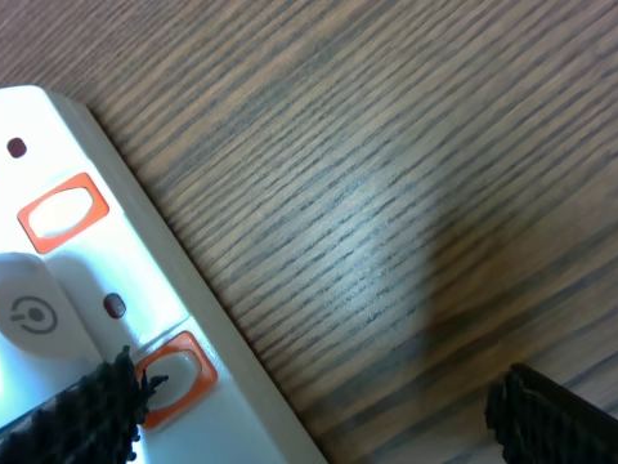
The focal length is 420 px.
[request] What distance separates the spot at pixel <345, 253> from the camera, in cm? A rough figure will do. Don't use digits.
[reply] Twelve centimetres
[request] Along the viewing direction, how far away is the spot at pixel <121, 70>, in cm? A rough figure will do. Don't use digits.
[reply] Fifteen centimetres
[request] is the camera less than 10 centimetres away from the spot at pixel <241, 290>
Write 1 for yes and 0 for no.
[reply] 0
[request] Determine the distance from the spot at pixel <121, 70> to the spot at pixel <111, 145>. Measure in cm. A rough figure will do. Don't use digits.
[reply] Three centimetres
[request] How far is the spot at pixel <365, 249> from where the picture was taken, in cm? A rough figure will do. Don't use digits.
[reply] Twelve centimetres
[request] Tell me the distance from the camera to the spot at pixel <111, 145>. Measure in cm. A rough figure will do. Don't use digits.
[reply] Fourteen centimetres
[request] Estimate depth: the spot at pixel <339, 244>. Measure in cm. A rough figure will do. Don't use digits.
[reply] Twelve centimetres
